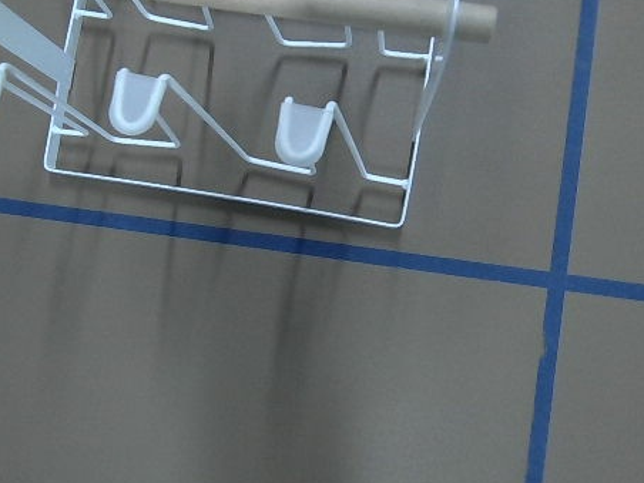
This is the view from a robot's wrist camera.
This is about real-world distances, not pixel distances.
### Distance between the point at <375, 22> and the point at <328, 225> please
Estimated: 18.2 cm.

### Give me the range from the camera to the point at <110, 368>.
41.0 cm, roughly.

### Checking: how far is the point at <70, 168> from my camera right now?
It's about 41.4 cm away.

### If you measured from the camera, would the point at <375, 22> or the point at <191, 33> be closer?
I'd say the point at <375, 22>.

